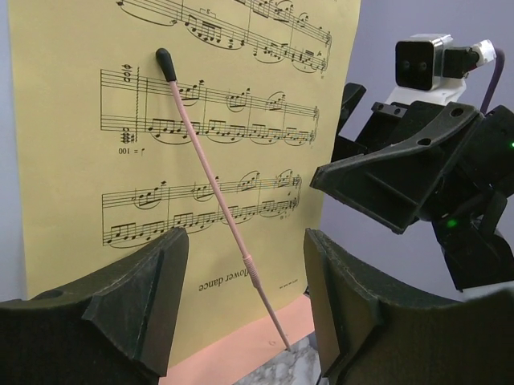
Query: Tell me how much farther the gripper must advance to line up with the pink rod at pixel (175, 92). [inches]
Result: approx. 1.9 inches
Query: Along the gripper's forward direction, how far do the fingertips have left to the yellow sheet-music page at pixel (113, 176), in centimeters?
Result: approx. 1.5 centimeters
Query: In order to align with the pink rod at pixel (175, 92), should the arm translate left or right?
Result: left
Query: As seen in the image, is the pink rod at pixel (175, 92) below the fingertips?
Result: no
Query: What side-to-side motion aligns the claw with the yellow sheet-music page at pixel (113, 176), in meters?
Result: left by 0.058 meters
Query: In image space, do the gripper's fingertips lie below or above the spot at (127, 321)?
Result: above
